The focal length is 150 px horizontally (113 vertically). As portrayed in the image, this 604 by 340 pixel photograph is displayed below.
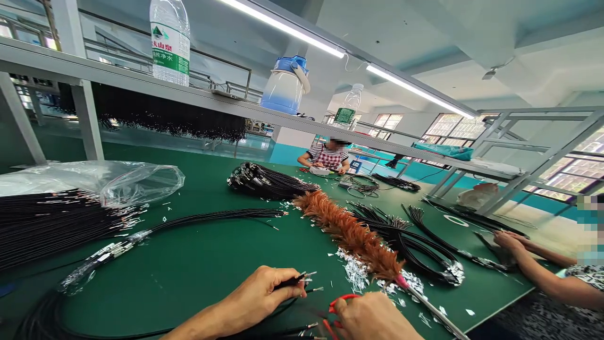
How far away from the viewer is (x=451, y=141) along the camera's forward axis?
5.631m

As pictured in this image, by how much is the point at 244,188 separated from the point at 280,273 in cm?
48.6

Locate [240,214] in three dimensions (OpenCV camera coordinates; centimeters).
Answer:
(-18.7, 19.3, 47.7)

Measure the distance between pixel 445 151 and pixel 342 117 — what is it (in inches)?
32.38

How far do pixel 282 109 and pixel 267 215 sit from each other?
1.562 feet

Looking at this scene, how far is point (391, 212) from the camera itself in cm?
85.7

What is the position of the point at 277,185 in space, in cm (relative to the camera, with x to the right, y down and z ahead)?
(-8.7, 8.6, 61.3)

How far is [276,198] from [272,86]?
0.568 meters

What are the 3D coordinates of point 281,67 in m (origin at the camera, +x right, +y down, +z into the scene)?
(-0.044, -0.359, 0.390)

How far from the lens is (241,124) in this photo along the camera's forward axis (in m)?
1.832

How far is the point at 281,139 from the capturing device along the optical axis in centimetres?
198.1

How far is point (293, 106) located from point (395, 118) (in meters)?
9.416

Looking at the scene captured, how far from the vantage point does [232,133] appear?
179.4 centimetres

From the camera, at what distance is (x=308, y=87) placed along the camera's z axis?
439mm

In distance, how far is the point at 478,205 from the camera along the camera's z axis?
140.6 centimetres

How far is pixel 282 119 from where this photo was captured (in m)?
0.399

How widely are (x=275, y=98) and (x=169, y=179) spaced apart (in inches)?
24.63

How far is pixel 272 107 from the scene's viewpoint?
1.441 ft
